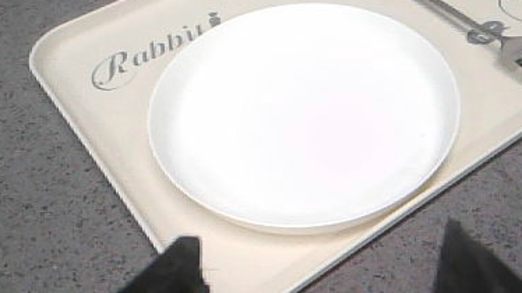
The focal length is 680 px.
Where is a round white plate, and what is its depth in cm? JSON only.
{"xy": [304, 116], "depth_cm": 41.4}
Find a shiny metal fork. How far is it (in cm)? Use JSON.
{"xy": [518, 50], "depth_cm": 43.1}
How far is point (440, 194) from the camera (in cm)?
37.5
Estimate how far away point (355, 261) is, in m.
0.350
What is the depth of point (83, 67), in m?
0.458
